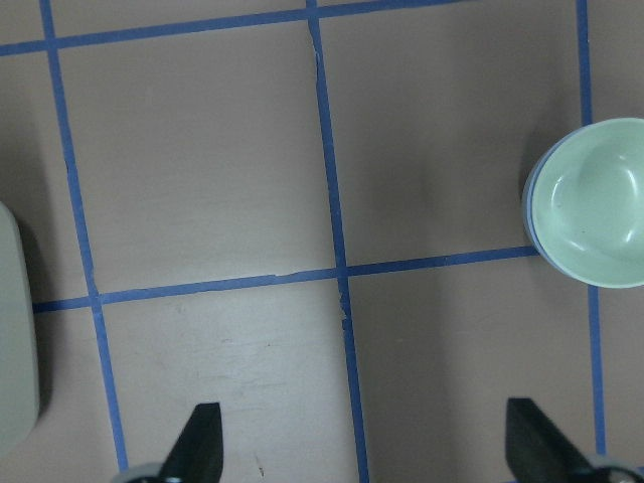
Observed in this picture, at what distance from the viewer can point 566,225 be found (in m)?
0.432

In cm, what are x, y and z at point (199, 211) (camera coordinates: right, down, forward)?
(-11.7, -3.0, 43.7)

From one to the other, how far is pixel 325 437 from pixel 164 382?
0.166 meters

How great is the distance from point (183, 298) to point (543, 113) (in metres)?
0.379

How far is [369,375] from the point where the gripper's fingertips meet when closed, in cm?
30.4

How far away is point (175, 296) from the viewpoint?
1.461 feet

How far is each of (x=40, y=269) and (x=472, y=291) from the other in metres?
0.411

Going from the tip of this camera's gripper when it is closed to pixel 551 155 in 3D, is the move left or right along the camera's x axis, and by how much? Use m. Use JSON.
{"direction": "right", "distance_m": 0.172}

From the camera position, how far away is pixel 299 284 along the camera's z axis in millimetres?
445

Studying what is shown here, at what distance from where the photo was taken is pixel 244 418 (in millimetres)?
458

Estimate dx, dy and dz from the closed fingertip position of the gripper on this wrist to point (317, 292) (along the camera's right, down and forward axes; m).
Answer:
(-0.019, -0.011, 0.285)

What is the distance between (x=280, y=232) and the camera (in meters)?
0.439

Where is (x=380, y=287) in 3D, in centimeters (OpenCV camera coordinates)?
(5.4, 4.2, 44.5)

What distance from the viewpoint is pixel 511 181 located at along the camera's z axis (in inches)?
17.19

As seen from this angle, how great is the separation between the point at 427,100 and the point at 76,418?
454mm

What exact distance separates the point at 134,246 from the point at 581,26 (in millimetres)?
457

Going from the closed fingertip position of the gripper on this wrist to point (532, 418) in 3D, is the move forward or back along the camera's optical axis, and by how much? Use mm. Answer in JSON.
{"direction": "back", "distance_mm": 30}

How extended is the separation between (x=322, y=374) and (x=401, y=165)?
214mm

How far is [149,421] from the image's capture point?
0.458 meters

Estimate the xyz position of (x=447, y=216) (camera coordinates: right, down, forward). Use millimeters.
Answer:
(115, -25, 439)

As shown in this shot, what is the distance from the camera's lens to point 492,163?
43.4 cm

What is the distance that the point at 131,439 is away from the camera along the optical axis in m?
0.460
